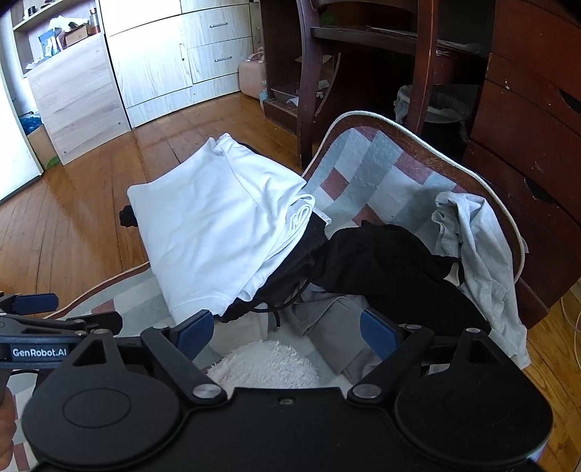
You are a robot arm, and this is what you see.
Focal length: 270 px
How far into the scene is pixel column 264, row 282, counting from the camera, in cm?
36.0

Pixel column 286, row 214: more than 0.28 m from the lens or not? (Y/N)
Y

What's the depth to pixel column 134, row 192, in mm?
441

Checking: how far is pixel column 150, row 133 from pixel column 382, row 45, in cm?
111.2

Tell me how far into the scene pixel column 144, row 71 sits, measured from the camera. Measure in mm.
1012

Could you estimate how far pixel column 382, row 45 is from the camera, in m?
0.362

